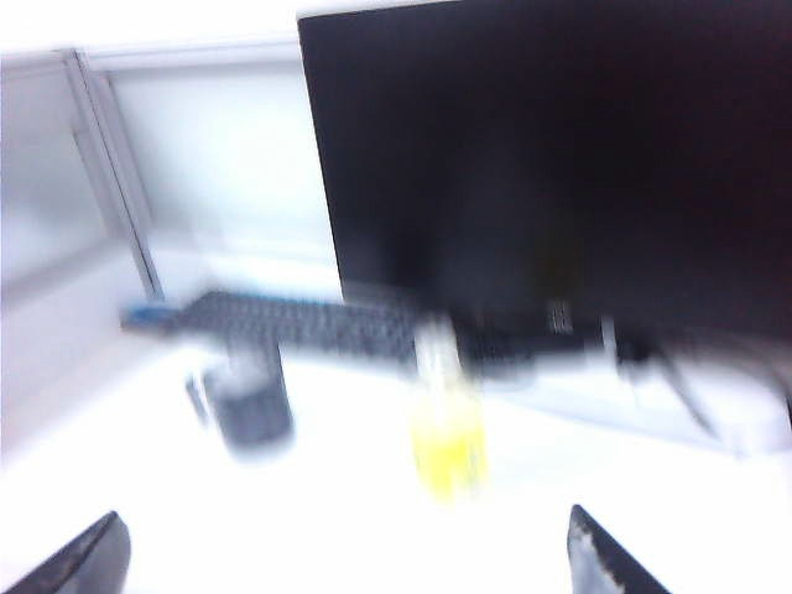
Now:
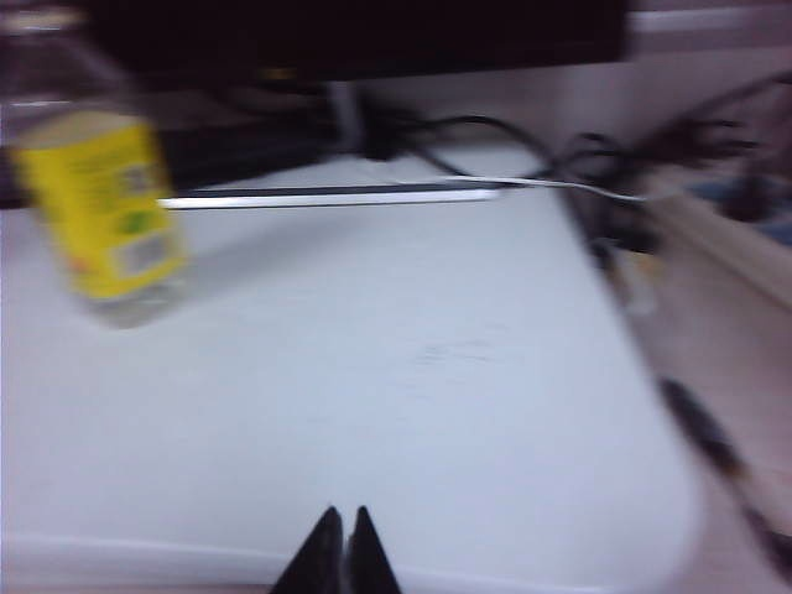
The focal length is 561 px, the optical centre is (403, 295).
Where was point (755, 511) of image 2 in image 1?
out of view
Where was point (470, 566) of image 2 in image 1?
out of view
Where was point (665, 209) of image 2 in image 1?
out of view
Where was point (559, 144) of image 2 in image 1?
out of view
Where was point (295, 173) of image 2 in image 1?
[565, 371]
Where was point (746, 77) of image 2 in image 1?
out of view
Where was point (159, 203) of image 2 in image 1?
hidden
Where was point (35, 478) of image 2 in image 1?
out of view
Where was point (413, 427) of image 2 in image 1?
out of view
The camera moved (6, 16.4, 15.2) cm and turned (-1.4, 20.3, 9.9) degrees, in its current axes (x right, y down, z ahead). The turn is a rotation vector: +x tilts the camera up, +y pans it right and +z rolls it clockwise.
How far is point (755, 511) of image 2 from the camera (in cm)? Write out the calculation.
In image 1: out of view, so can't triangulate
Depth ≈ 24.9 cm
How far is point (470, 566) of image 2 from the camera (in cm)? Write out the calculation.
In image 1: out of view, so can't triangulate
Depth ≈ 18.5 cm
